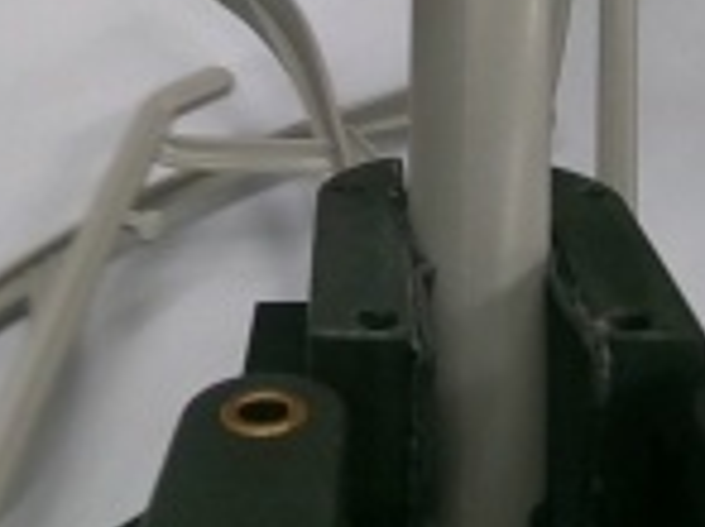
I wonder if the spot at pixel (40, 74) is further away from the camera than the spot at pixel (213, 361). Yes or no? Yes
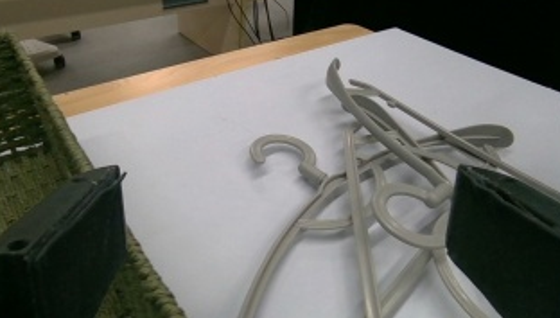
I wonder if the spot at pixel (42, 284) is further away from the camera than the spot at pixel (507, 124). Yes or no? No
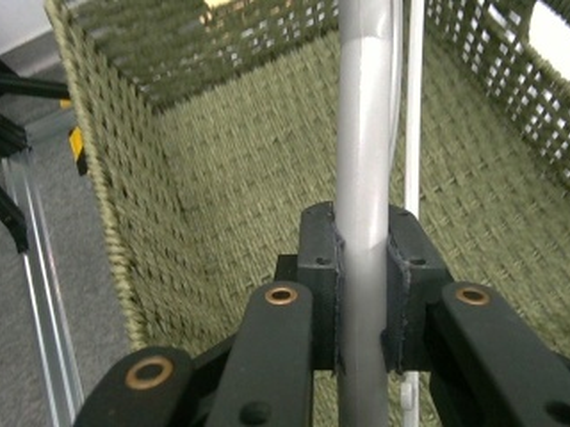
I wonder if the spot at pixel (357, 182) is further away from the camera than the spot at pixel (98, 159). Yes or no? No
